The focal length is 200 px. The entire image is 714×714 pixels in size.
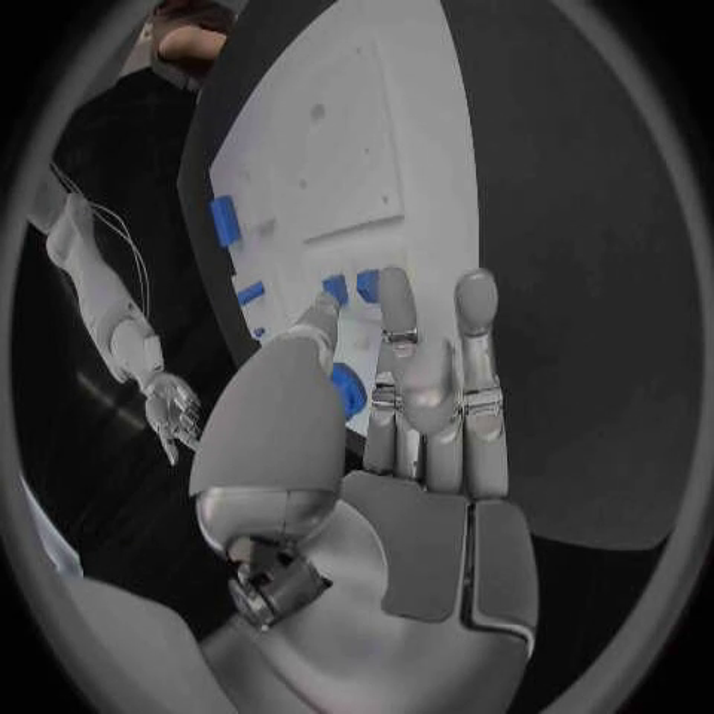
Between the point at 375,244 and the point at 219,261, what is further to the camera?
the point at 219,261

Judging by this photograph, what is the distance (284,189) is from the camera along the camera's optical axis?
170 millimetres

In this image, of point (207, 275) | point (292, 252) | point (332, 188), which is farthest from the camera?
point (207, 275)

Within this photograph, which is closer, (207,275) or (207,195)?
(207,195)

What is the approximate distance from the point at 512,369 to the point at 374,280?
0.397 feet

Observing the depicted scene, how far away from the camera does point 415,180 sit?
11.2 centimetres

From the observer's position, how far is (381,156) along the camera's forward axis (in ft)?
0.36

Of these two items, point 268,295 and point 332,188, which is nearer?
point 332,188

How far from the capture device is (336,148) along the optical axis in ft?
0.40

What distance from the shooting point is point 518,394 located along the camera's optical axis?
134 mm

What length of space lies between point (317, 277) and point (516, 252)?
178 millimetres

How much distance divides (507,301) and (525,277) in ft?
0.06

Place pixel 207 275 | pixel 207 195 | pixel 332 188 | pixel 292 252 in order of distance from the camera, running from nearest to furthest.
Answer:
pixel 332 188, pixel 292 252, pixel 207 195, pixel 207 275

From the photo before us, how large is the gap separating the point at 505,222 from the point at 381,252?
8.9 cm

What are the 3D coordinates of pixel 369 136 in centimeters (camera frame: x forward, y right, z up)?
(10.6, 0.7, 11.9)

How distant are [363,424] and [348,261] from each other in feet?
0.59

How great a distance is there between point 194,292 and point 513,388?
0.84m

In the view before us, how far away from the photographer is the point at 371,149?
110 millimetres

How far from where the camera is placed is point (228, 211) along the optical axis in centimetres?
23.1

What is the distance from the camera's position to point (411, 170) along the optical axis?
0.360ft

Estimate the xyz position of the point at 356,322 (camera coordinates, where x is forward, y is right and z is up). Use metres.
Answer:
(0.200, -0.004, 0.027)

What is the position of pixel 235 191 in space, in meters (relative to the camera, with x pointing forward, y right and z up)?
(0.221, -0.178, 0.189)

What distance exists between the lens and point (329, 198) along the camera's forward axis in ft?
0.48
